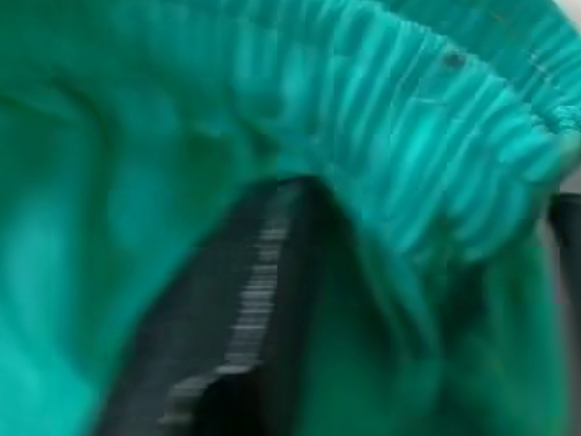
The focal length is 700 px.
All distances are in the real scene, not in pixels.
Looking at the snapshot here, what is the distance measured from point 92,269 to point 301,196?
3.4 centimetres

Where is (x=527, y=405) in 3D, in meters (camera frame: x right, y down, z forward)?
(0.033, 0.026, 0.095)

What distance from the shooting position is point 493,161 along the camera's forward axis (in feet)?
0.270

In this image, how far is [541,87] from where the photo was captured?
0.329 feet

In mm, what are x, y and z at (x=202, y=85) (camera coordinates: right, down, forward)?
(-11, -17, 91)

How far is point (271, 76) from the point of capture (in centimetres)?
8.8

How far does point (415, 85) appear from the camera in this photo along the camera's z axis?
0.276 feet

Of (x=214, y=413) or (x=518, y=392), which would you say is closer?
(x=214, y=413)

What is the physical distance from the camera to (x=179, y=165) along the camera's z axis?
0.322 ft

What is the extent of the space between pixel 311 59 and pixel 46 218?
0.043 metres

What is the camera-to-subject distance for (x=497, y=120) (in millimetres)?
83

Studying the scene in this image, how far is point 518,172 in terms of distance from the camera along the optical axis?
0.268 feet

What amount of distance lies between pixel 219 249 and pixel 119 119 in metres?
0.029

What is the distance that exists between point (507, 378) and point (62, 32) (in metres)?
0.073

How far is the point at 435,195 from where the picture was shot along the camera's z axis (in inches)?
3.32

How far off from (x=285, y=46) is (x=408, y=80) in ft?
0.052

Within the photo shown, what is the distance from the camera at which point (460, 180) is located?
83 millimetres

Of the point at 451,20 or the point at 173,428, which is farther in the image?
the point at 451,20

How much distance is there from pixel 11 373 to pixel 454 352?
62 mm

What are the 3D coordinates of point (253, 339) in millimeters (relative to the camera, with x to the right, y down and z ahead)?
(-3, 11, 66)

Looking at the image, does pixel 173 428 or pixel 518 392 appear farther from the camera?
pixel 518 392
